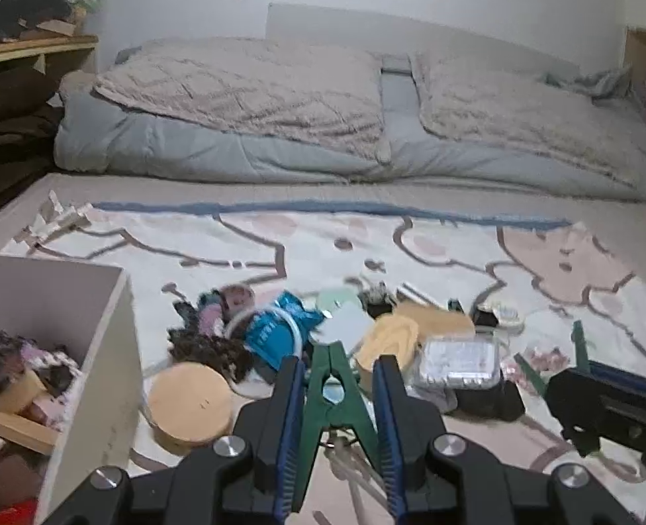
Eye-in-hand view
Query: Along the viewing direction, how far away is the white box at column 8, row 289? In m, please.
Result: Approximately 0.258 m.
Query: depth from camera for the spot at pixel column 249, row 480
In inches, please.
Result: Approximately 3.0 in.
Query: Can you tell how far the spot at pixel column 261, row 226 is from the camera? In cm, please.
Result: Approximately 56.9 cm.
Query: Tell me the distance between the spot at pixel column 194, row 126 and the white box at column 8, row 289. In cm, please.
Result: Approximately 62.2 cm.
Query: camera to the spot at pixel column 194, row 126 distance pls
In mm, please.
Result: Approximately 798 mm.
